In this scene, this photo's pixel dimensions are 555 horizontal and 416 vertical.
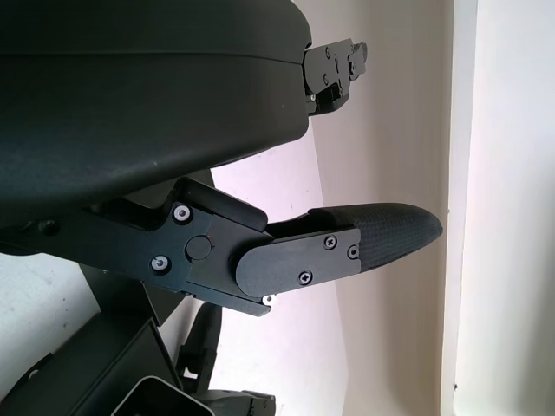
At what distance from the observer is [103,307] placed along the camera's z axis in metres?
0.180

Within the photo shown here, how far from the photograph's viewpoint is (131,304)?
0.178 meters

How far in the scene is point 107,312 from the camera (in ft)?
0.592

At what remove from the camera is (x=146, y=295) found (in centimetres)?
17.5

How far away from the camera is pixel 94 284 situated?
0.175 m

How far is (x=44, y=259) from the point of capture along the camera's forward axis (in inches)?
6.01

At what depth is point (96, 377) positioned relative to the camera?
14.2 centimetres

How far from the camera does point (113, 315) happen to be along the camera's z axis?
0.178 meters
